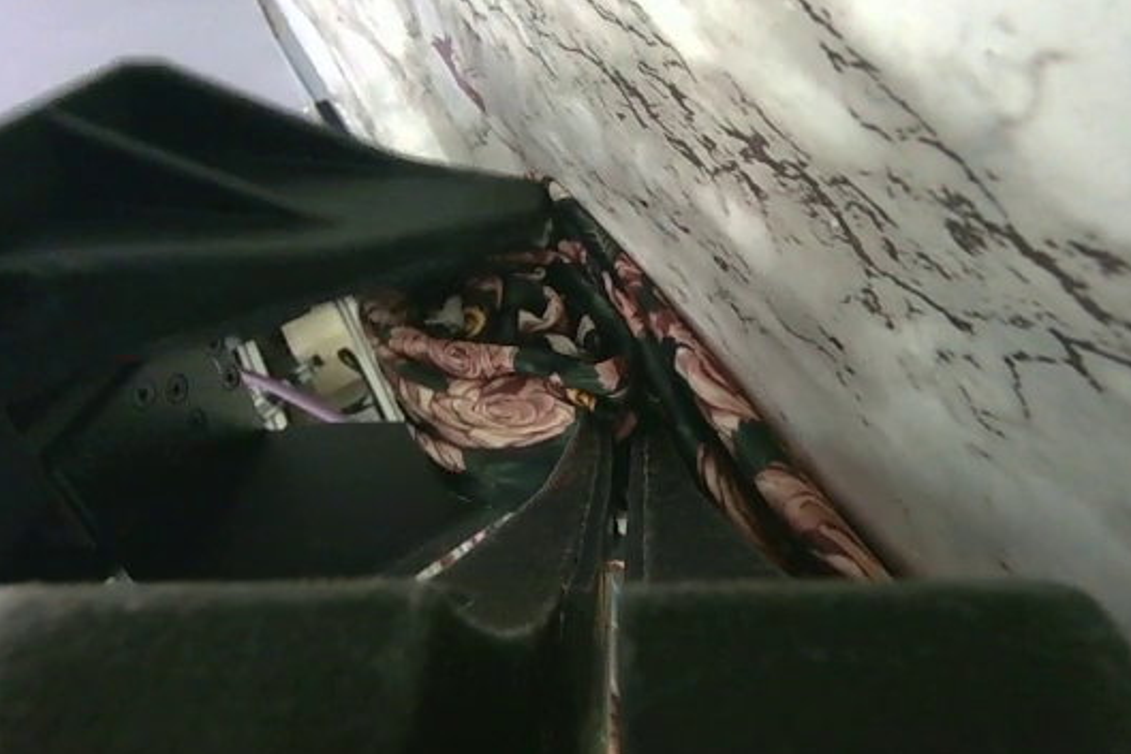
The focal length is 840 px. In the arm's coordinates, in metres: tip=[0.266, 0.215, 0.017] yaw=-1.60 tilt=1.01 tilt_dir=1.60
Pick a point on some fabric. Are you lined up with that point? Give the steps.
Fabric: pixel (541, 340)
Spot straight below the gripper: (634, 435)
Offset right in the image ≈ -0.015 m
Offset up in the image ≈ 0.018 m
Image right, in the arm's axes = (cos(yaw), sin(yaw)) = (cos(-1.60), sin(-1.60)) = (-0.029, -1.000)
Image up, in the arm's axes = (-sin(yaw), cos(yaw)) = (1.000, -0.029)
Move = offset right × image right + offset up × image up = -0.015 × (-0.029, -1.000) + 0.018 × (1.000, -0.029) = (0.018, 0.014) m
Target = tip + move = (0.266, 0.215) + (0.018, 0.014) = (0.284, 0.229) m
Distance to move = √(0.018² + 0.014²) = 0.023 m
Lined up (within 0.02 m)? 0.023 ≥ 0.02, so no
